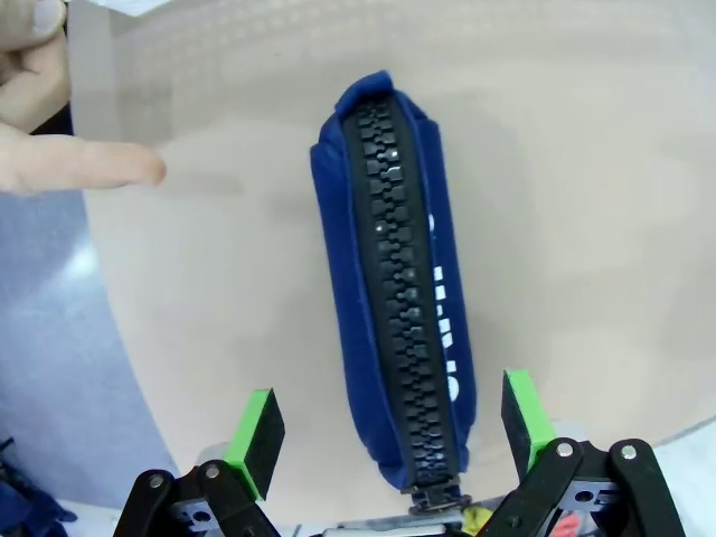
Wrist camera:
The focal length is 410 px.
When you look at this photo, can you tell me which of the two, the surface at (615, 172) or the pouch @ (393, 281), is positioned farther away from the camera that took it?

the surface at (615, 172)

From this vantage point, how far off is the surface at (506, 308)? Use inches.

approximately 10.0 in

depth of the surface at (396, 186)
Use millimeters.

approximately 156 mm

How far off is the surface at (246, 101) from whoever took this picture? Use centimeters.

approximately 23.3 cm

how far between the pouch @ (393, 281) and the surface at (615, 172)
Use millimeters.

approximately 188 mm

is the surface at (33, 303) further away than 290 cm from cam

nope

